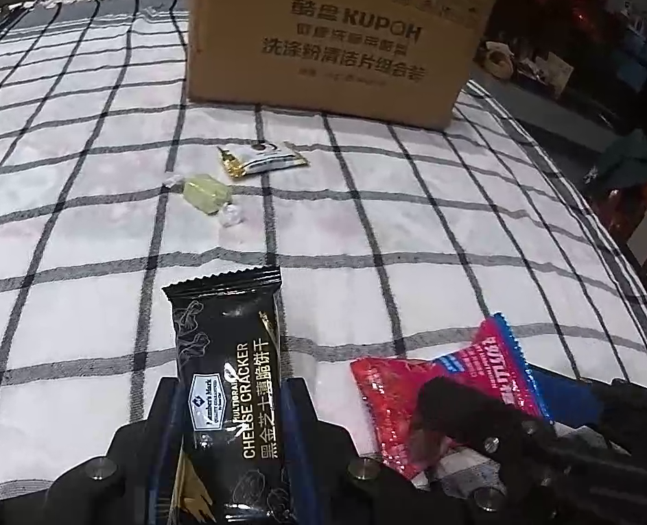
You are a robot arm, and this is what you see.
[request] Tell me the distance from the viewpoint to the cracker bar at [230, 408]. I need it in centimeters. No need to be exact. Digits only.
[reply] 11
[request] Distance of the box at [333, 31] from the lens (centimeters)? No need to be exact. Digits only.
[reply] 28
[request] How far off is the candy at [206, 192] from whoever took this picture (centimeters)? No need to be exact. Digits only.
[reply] 22
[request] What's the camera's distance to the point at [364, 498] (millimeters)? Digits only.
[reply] 72
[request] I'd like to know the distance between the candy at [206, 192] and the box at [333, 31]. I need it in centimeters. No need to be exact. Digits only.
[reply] 16
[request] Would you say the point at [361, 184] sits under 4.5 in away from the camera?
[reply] No.
